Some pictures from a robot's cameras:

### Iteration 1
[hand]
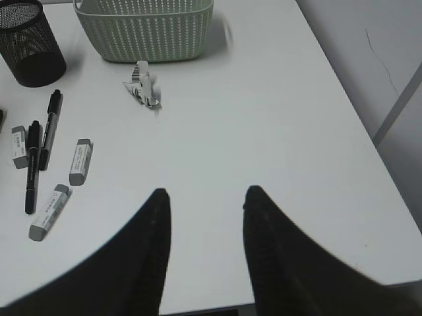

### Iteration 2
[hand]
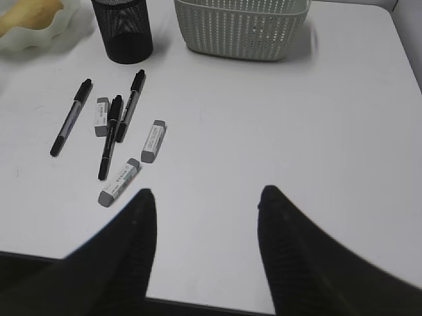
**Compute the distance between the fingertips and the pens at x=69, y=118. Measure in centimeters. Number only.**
36.0

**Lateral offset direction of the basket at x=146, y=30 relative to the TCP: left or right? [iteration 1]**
left

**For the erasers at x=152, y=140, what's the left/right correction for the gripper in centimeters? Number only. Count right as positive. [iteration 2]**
-6.5

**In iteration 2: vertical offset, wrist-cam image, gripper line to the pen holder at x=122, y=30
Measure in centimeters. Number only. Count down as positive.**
-3.3

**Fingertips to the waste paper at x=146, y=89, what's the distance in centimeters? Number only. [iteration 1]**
34.8

